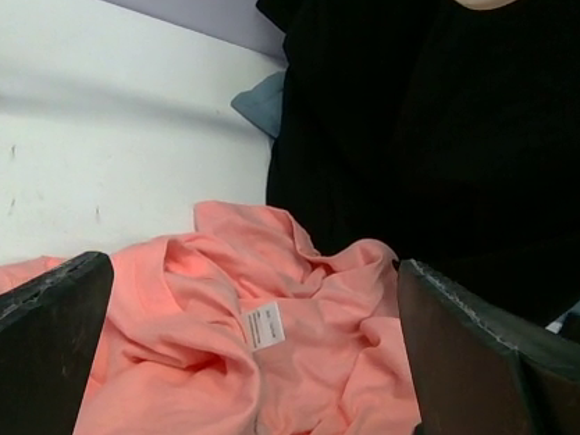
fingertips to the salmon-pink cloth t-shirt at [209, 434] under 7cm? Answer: No
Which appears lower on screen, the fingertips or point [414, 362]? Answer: Point [414, 362]
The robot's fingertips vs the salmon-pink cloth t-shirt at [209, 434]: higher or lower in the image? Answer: Higher
